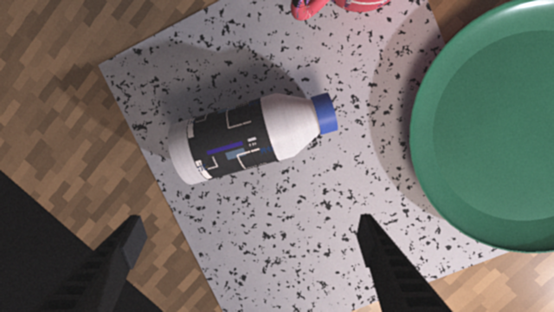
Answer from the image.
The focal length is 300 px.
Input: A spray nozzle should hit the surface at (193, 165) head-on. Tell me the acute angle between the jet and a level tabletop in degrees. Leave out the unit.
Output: 67
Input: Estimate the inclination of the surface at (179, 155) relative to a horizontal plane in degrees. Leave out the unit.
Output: 1
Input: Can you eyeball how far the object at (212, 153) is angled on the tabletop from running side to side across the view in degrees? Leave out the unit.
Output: 16
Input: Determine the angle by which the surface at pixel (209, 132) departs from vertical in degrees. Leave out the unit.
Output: 66
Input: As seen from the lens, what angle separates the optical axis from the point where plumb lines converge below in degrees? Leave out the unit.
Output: 8
